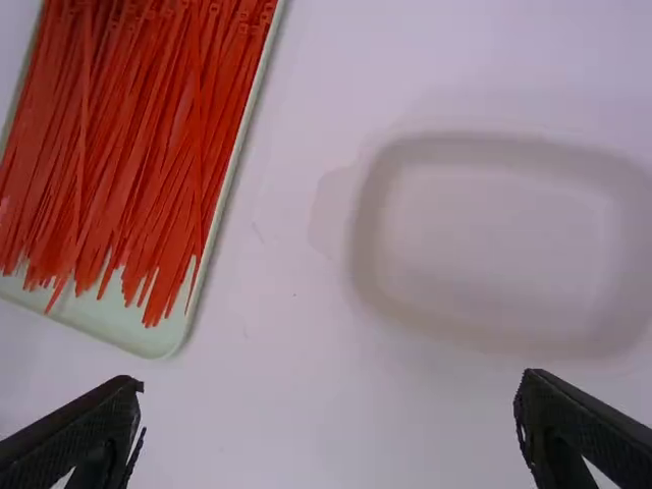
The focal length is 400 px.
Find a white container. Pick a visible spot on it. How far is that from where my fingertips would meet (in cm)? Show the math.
Where the fingertips would meet: pixel (330, 395), depth ≈ 9.5 cm
White container: pixel (489, 246), depth ≈ 27.7 cm
Forward = object depth − fingertip depth = 27.7 − 9.5 = 18.2 cm
Right of the fingertips ≈ 11.2 cm
Down from the fingertips ≈ -3.7 cm
Straight-line distance = √(forward² + right² + down²) = √(18.2² + 11.2² + (-3.7)²) = 21.7 cm
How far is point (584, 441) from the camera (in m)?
0.071
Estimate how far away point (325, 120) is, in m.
0.320
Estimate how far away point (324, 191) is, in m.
0.315
